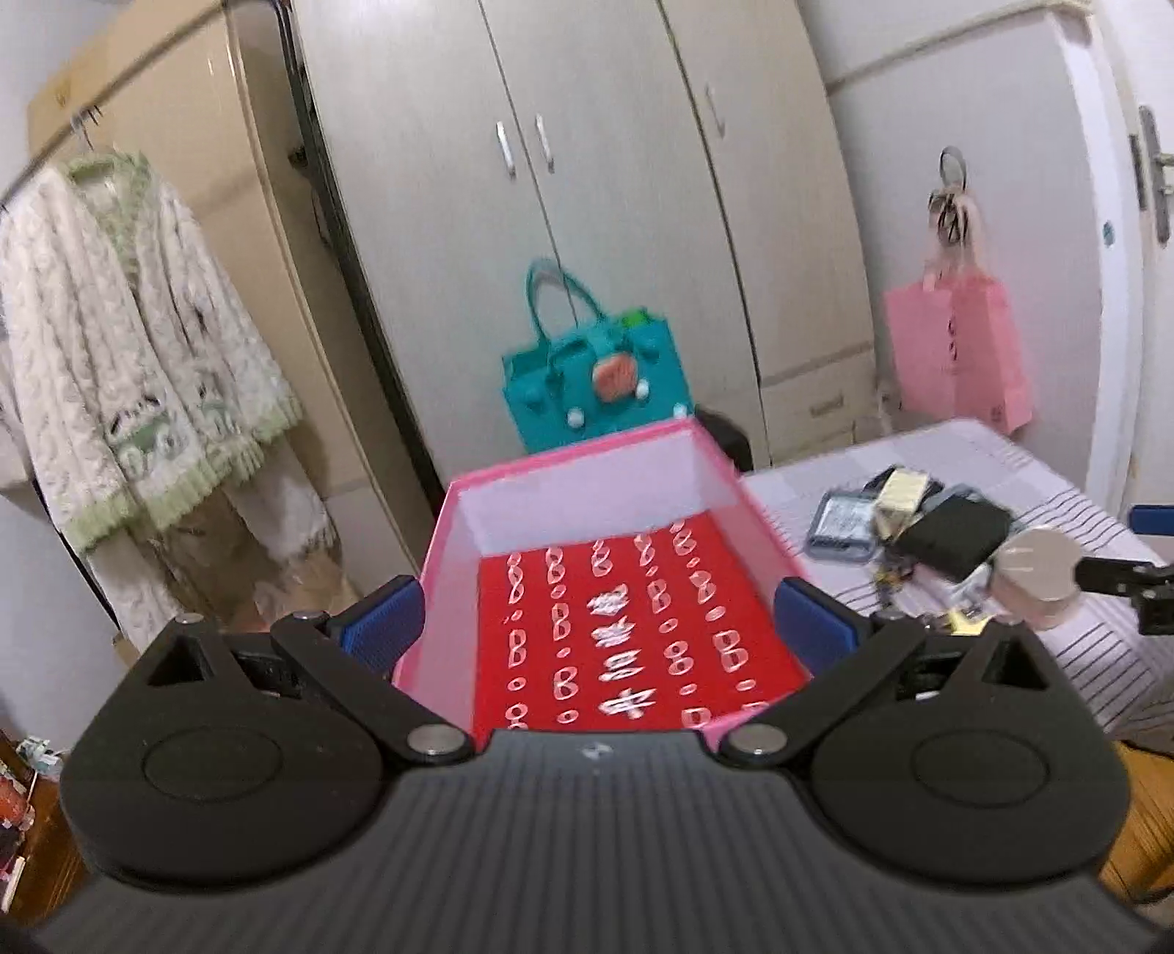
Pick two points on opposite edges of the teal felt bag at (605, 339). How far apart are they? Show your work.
Actual size ≈ 29.5 cm
Edge pixels: (503, 364), (668, 324)
Size in the image = √((668 − 503)² + (364 − 324)²) = 170 px
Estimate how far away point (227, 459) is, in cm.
79.3
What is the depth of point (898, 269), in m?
1.044
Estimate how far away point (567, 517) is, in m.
0.467
